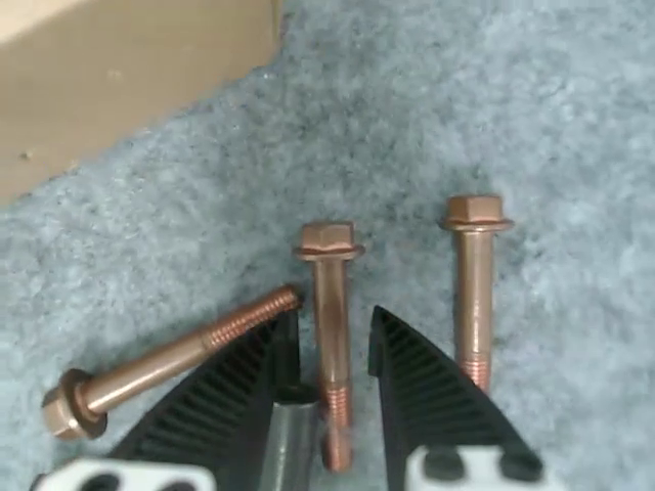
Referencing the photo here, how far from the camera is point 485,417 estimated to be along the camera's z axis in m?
0.090

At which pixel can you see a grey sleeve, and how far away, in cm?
(291, 434), 12.9 cm

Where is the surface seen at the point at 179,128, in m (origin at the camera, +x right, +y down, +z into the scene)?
(-0.043, -0.035, 0.137)

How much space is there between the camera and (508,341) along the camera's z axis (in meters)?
0.148

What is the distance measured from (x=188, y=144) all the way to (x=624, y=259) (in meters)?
0.141

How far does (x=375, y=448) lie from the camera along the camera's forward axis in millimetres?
147

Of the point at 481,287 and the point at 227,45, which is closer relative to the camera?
the point at 227,45

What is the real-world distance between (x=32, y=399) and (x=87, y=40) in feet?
0.371

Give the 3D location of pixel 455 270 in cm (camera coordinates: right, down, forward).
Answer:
(4.1, 0.8, 14.5)

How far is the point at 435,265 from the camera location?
145 millimetres

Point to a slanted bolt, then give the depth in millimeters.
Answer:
(173,357), 130 millimeters

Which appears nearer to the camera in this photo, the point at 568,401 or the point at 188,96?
the point at 188,96

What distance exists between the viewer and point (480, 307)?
0.446 ft

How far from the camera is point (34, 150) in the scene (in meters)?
0.106

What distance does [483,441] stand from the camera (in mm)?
84

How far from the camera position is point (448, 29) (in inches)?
5.55

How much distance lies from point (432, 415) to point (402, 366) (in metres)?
0.018

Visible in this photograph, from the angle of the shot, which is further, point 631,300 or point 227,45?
point 631,300

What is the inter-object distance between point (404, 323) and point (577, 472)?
0.086 meters
